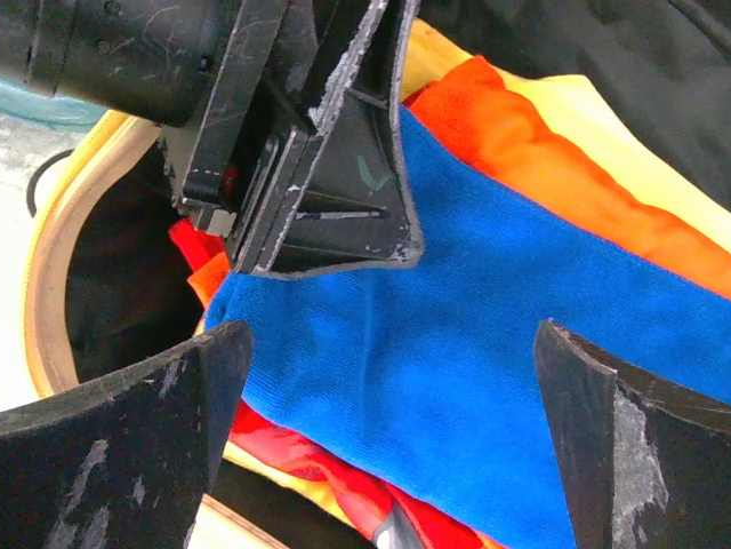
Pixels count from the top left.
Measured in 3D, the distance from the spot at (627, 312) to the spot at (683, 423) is 7 inches.
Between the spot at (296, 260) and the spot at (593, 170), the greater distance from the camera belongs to the spot at (593, 170).
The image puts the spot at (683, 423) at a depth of 3 inches.
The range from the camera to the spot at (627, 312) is 9 inches.
